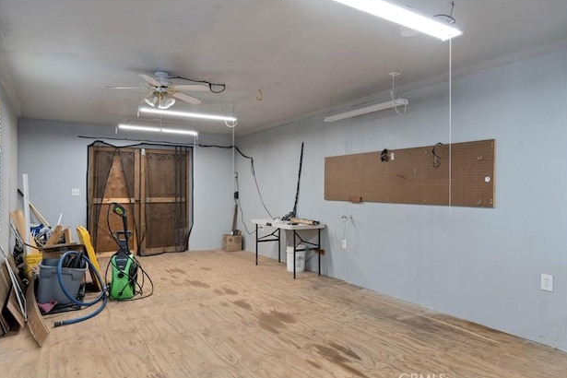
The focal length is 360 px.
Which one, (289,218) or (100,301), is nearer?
(100,301)

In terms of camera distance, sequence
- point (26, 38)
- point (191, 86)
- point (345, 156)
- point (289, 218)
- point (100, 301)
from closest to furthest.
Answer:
point (26, 38) < point (191, 86) < point (100, 301) < point (345, 156) < point (289, 218)

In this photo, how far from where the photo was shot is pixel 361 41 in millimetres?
2922

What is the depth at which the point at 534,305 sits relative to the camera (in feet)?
10.2

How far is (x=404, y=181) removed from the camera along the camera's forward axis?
168 inches

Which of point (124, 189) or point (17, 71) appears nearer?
point (17, 71)

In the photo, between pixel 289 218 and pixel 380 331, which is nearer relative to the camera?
pixel 380 331

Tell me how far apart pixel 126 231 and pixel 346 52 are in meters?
3.25

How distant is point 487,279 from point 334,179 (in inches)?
96.7

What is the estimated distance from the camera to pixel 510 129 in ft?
10.8

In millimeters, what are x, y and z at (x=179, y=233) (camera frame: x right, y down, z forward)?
(-2172, 933, 7565)

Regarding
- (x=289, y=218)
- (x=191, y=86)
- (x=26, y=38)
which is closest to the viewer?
(x=26, y=38)

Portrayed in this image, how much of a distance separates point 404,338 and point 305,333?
0.87 metres

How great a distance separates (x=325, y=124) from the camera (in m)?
5.51

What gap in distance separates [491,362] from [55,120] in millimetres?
7141

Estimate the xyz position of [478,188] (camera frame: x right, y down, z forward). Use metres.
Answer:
(1.90, 0.00, 3.53)

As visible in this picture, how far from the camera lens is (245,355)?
2.87m

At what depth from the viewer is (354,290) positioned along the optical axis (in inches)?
183

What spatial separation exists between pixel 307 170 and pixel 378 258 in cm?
199

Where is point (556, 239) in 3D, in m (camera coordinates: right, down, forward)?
(2.27, 0.42, 3.00)

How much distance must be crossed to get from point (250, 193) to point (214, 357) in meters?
4.90

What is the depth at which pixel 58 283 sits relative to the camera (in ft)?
12.8

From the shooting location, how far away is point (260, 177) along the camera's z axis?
722 centimetres
